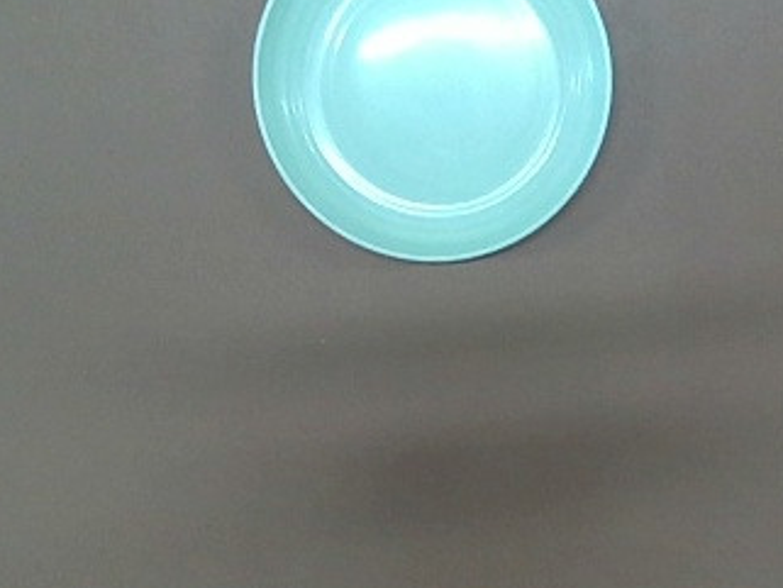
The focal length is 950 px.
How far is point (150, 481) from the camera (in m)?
0.582
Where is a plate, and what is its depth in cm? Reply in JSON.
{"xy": [432, 42], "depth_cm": 53.4}
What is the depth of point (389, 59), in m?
0.535
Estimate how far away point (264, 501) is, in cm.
58.3
